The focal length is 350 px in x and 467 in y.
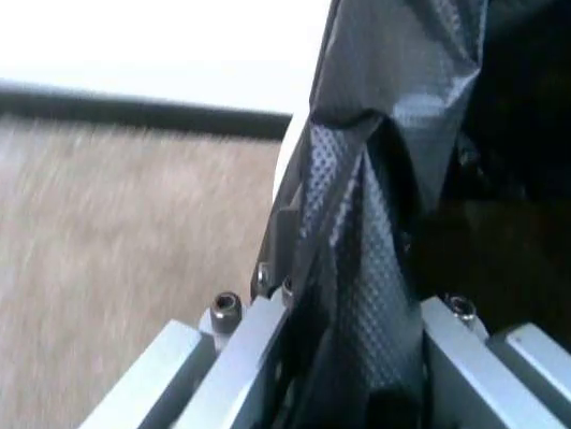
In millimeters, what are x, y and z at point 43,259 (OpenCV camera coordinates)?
(-281, 39, 403)

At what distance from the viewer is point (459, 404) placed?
0.236ft

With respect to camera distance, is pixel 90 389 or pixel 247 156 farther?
pixel 247 156

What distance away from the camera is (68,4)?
0.392 metres

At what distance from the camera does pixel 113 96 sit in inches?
19.25

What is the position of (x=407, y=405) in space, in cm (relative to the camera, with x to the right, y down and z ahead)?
(2.7, 3.1, 7.6)

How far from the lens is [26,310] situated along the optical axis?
373mm

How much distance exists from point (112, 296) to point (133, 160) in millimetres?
163

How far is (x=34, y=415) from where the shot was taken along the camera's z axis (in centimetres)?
33.6

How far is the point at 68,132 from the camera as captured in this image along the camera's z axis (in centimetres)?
48.3

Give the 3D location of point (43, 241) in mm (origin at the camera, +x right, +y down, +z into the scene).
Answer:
(-287, 24, 411)

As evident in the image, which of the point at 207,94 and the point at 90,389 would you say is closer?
the point at 90,389

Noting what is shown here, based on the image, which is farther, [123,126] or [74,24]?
[123,126]

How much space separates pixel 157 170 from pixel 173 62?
121 mm

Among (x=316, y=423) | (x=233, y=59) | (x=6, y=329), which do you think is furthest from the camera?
(x=233, y=59)

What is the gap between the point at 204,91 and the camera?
1.773ft

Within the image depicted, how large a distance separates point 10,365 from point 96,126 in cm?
26.2

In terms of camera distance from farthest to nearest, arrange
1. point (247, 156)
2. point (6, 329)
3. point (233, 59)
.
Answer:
1. point (247, 156)
2. point (233, 59)
3. point (6, 329)

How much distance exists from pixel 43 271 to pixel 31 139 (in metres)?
0.148

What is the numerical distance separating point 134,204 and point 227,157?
16.9 centimetres

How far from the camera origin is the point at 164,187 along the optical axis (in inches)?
20.28

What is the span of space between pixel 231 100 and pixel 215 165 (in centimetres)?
8.4

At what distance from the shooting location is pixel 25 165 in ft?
1.438
